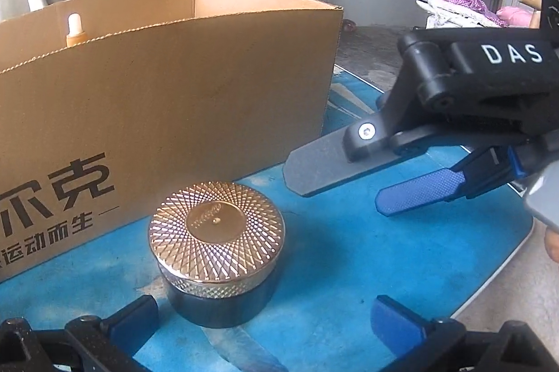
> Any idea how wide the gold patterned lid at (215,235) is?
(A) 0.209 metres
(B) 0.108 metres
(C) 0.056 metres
(C)
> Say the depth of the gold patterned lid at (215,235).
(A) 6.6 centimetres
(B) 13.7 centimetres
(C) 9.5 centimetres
(B)
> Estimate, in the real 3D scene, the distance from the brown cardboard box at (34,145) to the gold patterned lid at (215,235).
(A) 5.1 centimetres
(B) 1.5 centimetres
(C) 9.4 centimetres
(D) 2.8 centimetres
(C)
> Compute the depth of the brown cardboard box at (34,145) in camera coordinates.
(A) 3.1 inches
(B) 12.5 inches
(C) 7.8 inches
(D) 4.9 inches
(D)
